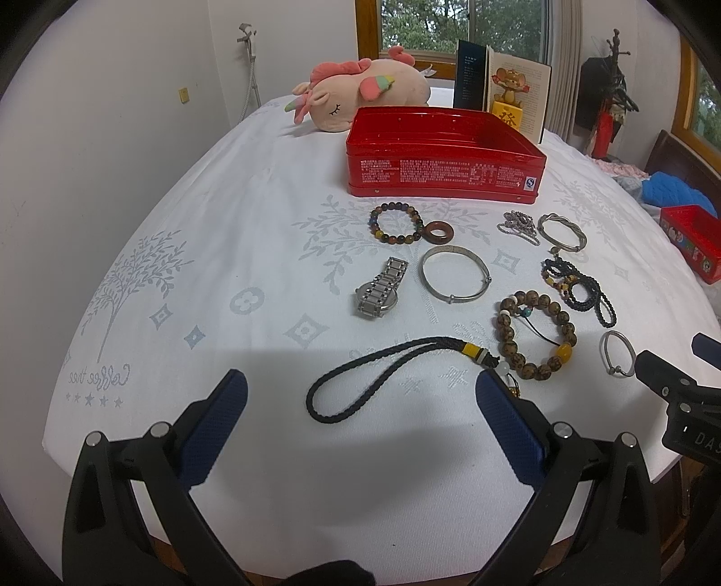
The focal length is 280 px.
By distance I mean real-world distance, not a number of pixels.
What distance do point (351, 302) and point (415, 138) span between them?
0.40 m

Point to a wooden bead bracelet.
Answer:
(536, 334)

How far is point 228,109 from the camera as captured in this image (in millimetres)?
1455

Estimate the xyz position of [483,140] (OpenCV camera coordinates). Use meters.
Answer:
(0.229, -0.293, 0.426)

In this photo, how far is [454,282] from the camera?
0.728 feet

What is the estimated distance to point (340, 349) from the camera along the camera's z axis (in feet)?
0.63

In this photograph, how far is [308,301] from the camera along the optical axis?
22.2 cm

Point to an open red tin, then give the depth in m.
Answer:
[444,153], 0.265 m

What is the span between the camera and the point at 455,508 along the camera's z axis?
0.381 feet

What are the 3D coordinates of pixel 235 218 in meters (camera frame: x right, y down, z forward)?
(-0.163, -0.100, 0.319)

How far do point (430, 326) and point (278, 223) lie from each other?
8.10 inches

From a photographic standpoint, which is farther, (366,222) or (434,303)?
(366,222)

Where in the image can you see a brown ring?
(440, 231)

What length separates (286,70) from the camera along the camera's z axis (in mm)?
1340

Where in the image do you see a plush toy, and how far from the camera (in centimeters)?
(361,92), 42.6 centimeters

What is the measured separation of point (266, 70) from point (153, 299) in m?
1.89

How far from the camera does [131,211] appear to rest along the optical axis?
825mm

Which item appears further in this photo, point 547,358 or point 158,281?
point 158,281

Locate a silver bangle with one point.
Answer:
[455, 272]

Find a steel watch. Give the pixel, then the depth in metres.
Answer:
(381, 288), 0.208 metres

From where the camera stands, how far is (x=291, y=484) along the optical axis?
13.3cm

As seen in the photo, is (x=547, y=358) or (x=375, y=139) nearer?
(x=547, y=358)

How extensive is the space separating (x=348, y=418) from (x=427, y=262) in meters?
0.15
